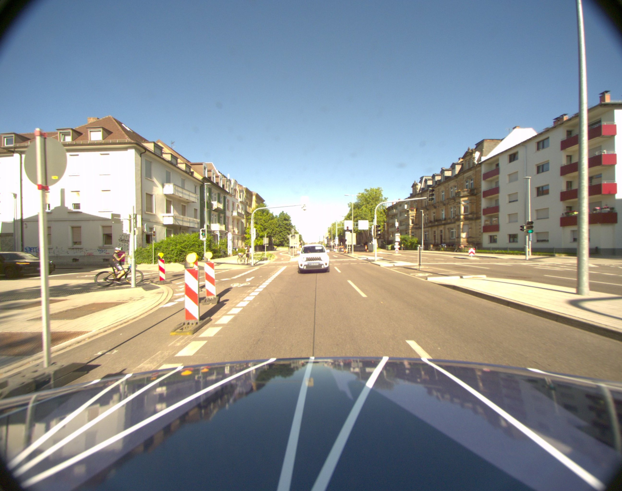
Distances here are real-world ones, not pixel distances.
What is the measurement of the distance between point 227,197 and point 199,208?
11375 mm

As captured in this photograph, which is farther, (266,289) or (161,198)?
(161,198)

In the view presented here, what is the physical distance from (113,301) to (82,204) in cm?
2198

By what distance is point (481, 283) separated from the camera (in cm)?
818

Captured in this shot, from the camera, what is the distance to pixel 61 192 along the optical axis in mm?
21416

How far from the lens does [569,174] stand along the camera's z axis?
2279 centimetres

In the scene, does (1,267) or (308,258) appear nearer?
(308,258)

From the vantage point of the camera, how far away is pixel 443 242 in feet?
146

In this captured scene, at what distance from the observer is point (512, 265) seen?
16.7 meters

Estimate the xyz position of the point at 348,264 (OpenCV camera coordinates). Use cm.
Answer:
(312, 140, 1891)

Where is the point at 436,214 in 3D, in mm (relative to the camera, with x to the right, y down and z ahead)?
(27433, -7401, 48400)

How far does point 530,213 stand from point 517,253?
5.70 m

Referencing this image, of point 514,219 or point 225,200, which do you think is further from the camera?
point 225,200

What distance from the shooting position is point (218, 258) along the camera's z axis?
27546 mm

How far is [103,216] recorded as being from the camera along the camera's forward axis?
69.3 ft

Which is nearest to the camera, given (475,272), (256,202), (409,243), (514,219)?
(475,272)

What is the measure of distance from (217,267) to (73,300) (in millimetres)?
11394

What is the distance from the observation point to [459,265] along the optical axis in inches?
649

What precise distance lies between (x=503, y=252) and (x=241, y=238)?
48196mm

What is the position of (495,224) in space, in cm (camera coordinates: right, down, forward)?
(2719, -347, 3244)

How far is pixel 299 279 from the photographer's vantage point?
11279mm

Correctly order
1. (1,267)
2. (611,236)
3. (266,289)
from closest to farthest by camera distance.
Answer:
(266,289)
(1,267)
(611,236)

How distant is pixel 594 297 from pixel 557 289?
116cm
